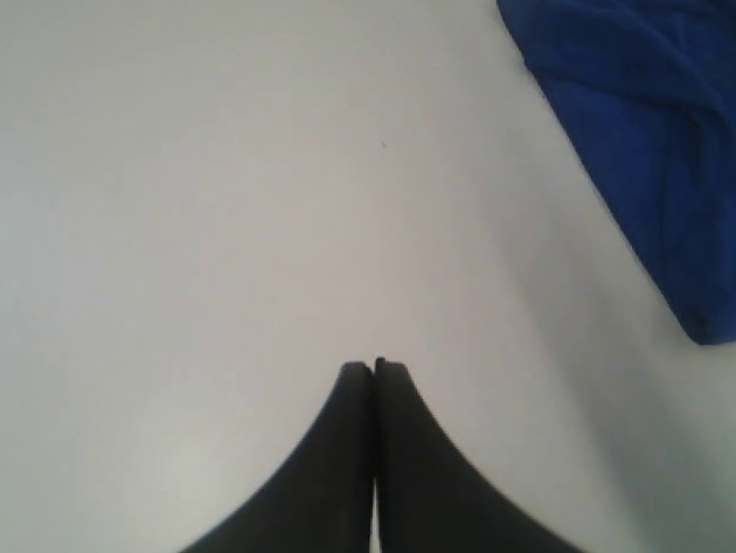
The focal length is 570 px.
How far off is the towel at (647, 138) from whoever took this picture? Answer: 39.8 cm
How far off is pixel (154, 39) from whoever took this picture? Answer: 49.2 cm
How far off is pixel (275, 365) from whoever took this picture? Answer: 37.7 cm
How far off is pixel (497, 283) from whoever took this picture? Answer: 38.7 cm
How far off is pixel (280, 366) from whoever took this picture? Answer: 37.6 cm
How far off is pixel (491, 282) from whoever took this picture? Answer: 38.7 cm
